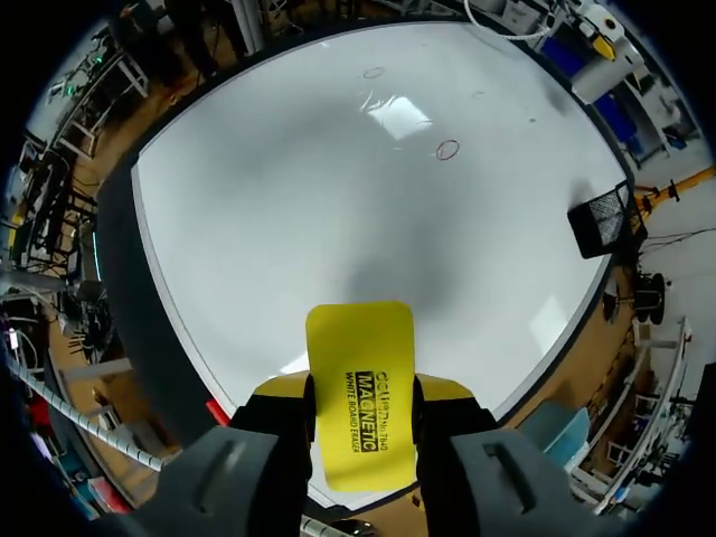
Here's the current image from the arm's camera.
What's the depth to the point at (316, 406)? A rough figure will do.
About 9 cm.
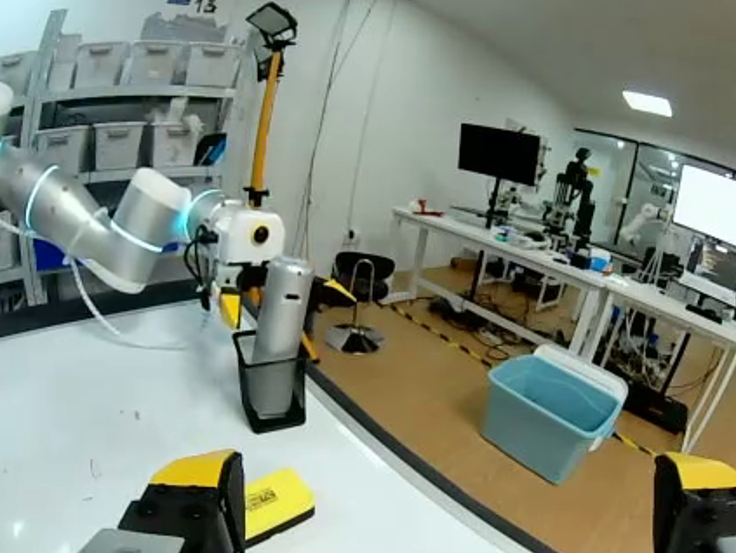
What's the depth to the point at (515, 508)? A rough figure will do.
About 108 cm.
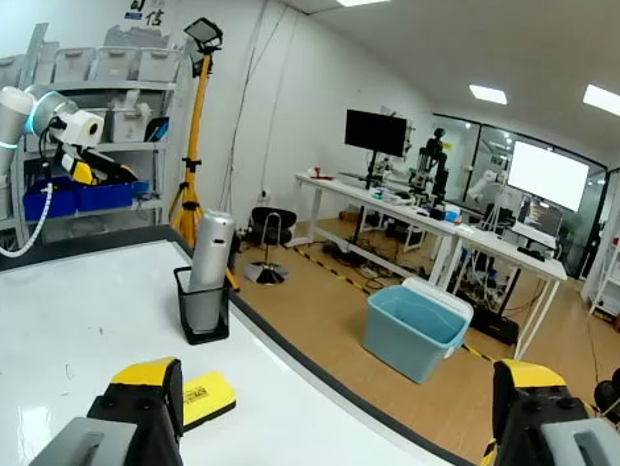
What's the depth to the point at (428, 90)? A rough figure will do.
About 454 cm.
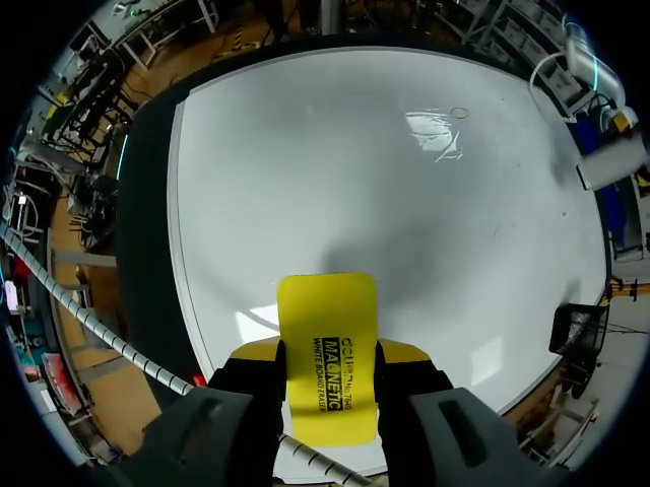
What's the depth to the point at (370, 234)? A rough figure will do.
About 19 cm.
